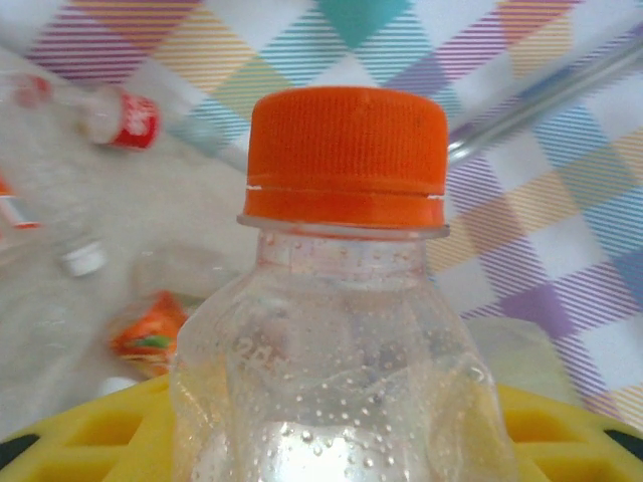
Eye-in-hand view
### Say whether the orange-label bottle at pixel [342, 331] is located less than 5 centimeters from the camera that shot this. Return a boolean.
false

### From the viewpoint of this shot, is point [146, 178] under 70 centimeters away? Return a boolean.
true

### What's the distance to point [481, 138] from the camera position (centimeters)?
Point [481, 138] sits about 73 centimeters away.

